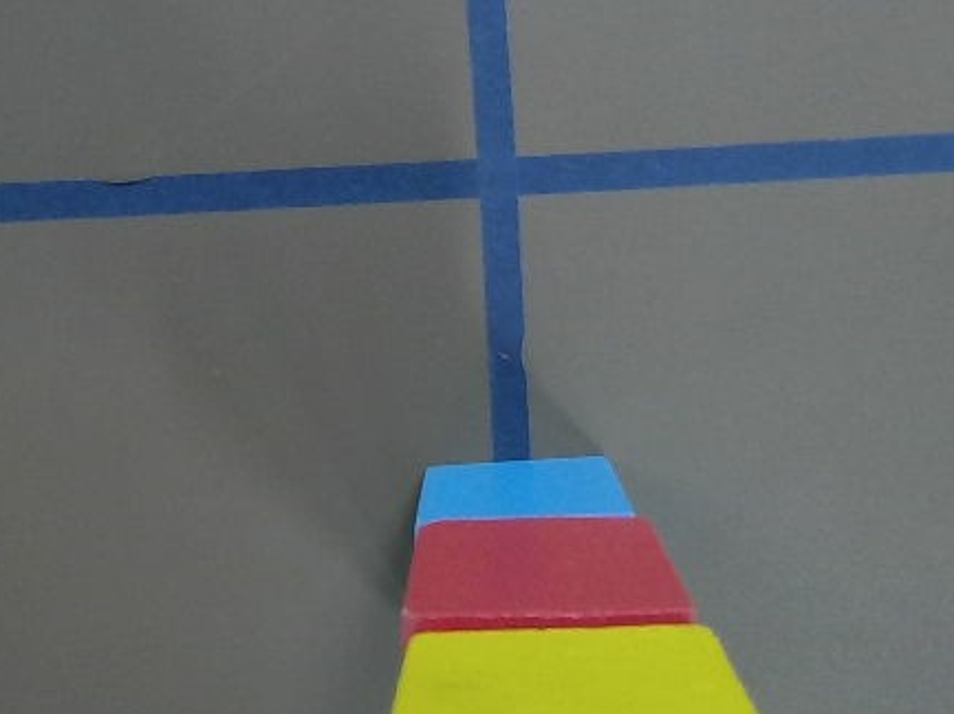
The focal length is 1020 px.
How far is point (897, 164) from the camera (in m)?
0.265
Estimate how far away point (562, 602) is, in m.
0.181
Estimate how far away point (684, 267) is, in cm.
26.7
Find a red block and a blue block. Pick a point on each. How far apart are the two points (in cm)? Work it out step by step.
Red block: pixel (547, 574), depth ≈ 19.3 cm
Blue block: pixel (525, 492), depth ≈ 24.1 cm
Offset across the image ≈ 0.6 cm
Depth offset = 24.1 − 19.3 = 4.8 cm
Total distance = √(offset across the image² + depth offset²) = √(0.6² + 4.8²) = 4.8 cm
